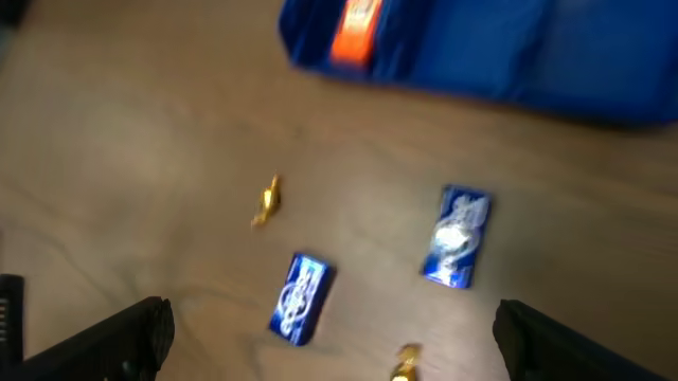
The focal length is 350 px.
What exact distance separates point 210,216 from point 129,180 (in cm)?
15.1

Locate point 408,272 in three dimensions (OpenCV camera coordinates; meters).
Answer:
(0.061, 0.067, 0.297)

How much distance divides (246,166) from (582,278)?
1.057ft

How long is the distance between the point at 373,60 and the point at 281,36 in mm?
84

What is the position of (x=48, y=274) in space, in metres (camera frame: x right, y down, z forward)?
(-0.410, 0.115, 0.488)

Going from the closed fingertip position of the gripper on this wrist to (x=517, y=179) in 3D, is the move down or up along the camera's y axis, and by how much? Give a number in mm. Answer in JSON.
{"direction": "up", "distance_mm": 42}

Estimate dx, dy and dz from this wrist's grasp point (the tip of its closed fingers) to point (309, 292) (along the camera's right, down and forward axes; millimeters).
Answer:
(-24, 56, 205)

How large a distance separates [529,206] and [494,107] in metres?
0.087

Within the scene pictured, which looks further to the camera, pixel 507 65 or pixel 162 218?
pixel 162 218

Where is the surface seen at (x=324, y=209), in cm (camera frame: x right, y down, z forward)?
(-1.2, 1.5, 33.8)

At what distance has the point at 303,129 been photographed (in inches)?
14.29

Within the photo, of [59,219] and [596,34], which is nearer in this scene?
[596,34]

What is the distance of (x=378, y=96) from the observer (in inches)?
13.17

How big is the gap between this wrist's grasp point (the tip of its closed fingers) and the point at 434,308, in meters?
0.211

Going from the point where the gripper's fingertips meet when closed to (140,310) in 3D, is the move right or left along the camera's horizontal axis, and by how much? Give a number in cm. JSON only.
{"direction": "left", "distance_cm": 4.7}

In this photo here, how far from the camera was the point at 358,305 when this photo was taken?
30.9 cm

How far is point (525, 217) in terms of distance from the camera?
10.59 inches

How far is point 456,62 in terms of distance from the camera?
0.303 meters

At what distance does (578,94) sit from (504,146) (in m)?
0.064

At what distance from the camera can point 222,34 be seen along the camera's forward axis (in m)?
0.434

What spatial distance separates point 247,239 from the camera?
36.7 cm

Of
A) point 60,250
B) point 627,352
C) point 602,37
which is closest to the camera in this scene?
point 627,352

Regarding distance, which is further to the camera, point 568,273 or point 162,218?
point 162,218

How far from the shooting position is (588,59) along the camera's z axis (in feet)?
0.872

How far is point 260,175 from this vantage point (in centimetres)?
37.4

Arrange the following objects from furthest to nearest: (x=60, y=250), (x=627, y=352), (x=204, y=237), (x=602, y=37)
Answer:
(x=60, y=250)
(x=204, y=237)
(x=602, y=37)
(x=627, y=352)

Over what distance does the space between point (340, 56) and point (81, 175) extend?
1.408 feet
